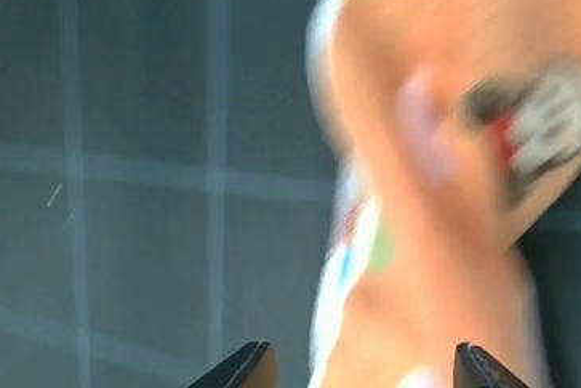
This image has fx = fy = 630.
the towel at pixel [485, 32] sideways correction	Right by 44 mm.
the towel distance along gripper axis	135 mm.
